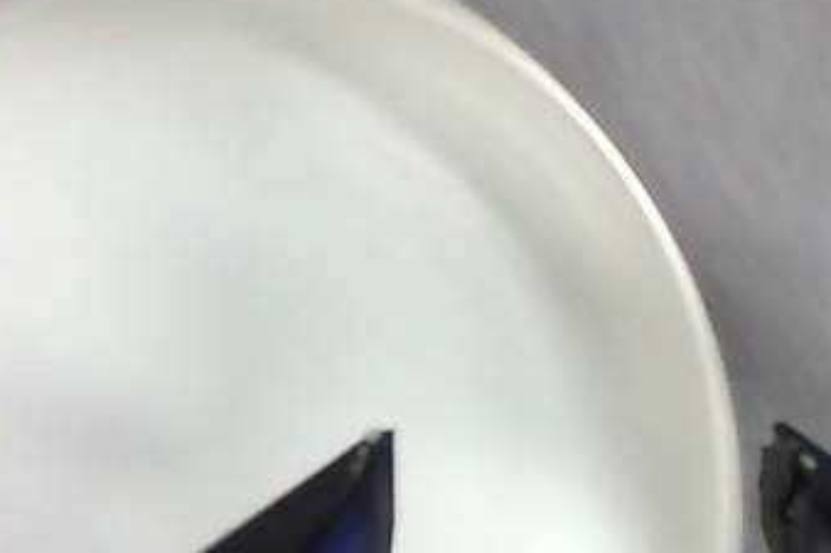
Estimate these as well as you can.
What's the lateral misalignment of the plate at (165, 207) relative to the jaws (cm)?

Around 8.6 cm left.

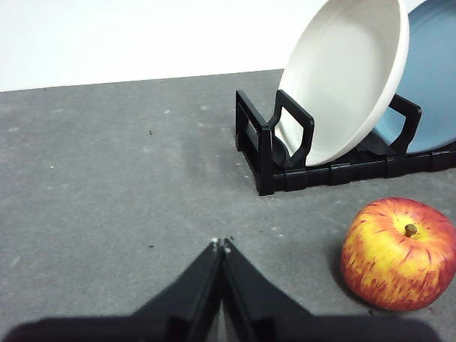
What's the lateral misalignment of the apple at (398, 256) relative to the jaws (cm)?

Around 10.9 cm right.

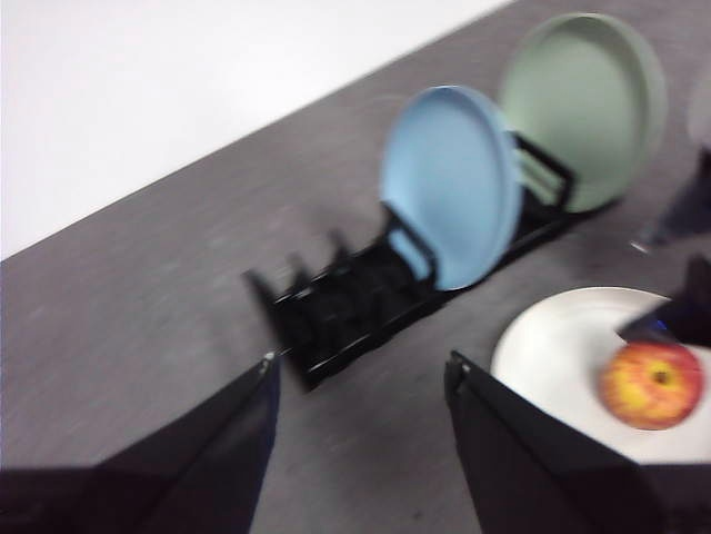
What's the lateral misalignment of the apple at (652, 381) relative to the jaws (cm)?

Around 22.0 cm right.

